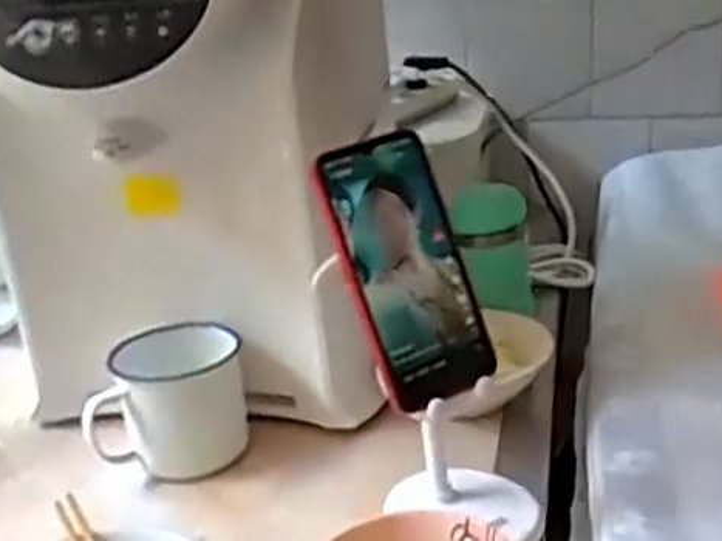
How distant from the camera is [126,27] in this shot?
0.619 meters

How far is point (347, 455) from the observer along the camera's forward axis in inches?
30.33

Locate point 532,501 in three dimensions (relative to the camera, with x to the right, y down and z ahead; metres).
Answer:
(0.113, 0.152, 0.635)

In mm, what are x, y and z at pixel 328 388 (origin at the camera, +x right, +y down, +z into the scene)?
(-24, 89, 734)

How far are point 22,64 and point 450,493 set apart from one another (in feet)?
1.301

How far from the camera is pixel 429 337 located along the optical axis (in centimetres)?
58.5

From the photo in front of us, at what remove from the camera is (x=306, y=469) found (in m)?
0.779

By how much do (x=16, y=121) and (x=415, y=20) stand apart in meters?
0.668

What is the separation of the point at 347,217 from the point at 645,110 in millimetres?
638

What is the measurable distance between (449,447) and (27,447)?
14.07 inches

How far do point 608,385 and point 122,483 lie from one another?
1.243ft

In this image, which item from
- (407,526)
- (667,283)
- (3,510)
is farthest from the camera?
(667,283)

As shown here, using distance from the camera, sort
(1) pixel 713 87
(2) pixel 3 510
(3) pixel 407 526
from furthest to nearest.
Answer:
(1) pixel 713 87 → (2) pixel 3 510 → (3) pixel 407 526

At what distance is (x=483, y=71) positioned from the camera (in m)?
1.281

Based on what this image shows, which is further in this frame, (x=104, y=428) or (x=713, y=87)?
(x=713, y=87)

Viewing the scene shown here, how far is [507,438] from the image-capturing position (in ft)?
2.373

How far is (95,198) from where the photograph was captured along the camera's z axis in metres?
0.682

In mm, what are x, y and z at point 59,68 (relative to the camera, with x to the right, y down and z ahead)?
(-195, -131, 640)

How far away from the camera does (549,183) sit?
1.005 m

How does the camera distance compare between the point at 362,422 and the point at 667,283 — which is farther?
the point at 667,283

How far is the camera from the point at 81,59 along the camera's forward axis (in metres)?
0.635

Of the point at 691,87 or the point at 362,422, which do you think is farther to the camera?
the point at 691,87

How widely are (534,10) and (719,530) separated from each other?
667 mm
